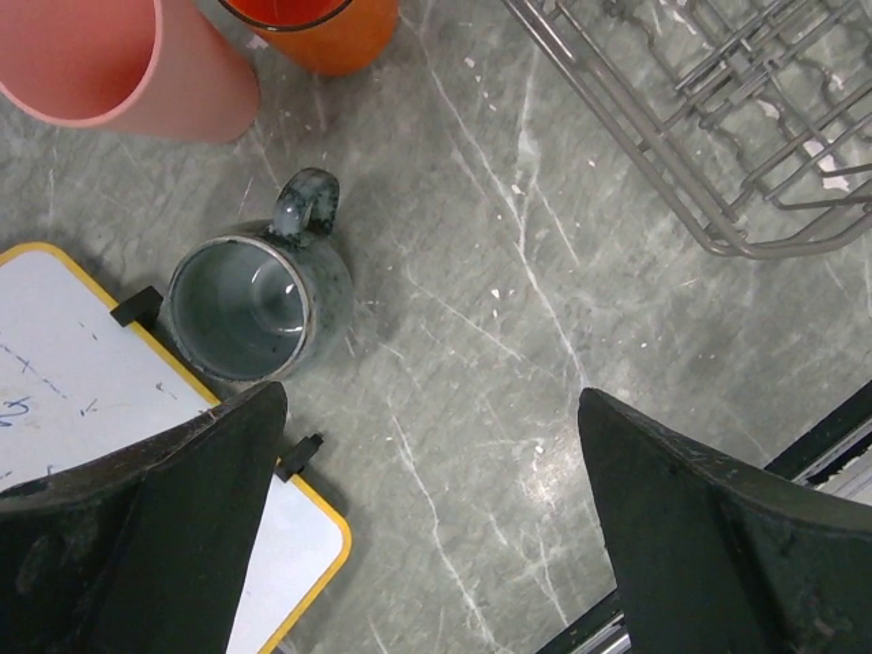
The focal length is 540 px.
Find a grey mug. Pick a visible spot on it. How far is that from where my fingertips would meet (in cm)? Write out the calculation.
Where the fingertips would meet: at (439, 398), depth ≈ 14.9 cm
Grey mug: at (259, 305), depth ≈ 36.1 cm
Forward = object depth - fingertip depth = 36.1 - 14.9 = 21.2 cm
Right of the fingertips ≈ -12.0 cm
Down from the fingertips ≈ -3.5 cm
Distance = √(forward² + right² + down²) = √(21.2² + (-12.0)² + (-3.5)²) = 24.6 cm
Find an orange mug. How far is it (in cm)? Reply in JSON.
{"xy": [334, 37], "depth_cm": 27.3}
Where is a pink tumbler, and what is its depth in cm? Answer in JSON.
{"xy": [116, 53], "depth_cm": 28.5}
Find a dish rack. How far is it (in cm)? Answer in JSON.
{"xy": [737, 101], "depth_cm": 31.3}
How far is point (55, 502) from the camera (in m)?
0.066
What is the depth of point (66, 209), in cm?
37.1
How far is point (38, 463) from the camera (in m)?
0.316
